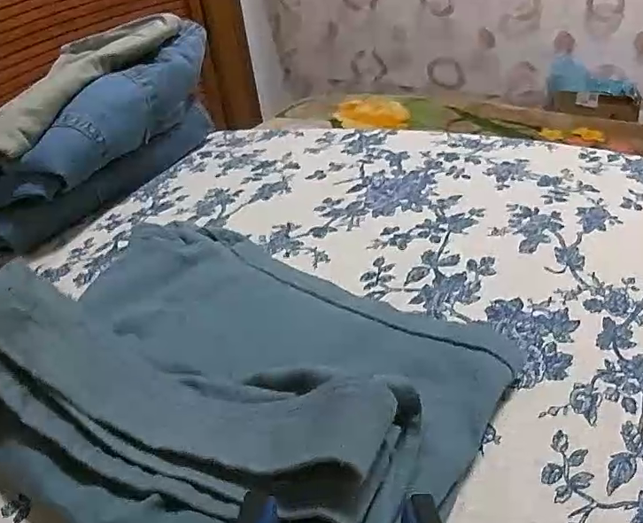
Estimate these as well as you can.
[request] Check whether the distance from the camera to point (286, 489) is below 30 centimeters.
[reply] Yes.
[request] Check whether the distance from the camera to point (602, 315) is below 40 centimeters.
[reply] Yes.
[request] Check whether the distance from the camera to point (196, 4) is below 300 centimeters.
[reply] Yes.
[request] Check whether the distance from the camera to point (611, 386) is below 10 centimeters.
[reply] No.
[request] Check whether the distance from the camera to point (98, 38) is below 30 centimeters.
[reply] No.
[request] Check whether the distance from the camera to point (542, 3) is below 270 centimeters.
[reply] Yes.
